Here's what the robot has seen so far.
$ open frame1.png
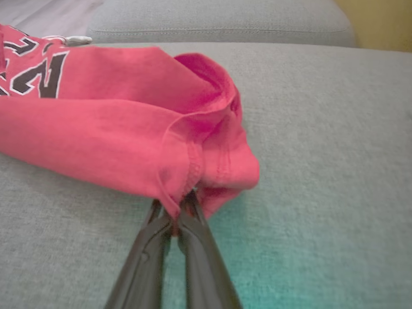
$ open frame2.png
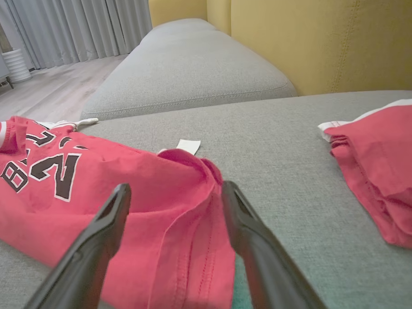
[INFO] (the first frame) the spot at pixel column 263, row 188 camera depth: 138 millimeters
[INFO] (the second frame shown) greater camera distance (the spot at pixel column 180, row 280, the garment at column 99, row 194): The garment at column 99, row 194
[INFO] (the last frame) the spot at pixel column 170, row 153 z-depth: 176 millimeters
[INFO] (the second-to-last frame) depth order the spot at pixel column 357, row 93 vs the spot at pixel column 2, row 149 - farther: The spot at pixel column 357, row 93
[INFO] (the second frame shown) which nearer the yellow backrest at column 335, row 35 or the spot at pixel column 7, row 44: The yellow backrest at column 335, row 35
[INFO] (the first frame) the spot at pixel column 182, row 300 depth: 97 millimeters
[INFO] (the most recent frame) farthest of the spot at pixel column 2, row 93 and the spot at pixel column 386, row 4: The spot at pixel column 2, row 93
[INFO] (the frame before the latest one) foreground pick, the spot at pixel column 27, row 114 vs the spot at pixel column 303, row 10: The spot at pixel column 27, row 114
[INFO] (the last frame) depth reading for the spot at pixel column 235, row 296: 127 millimeters
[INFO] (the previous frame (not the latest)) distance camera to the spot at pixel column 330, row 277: 111 millimeters
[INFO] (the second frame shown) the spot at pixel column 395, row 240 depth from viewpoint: 149 millimeters
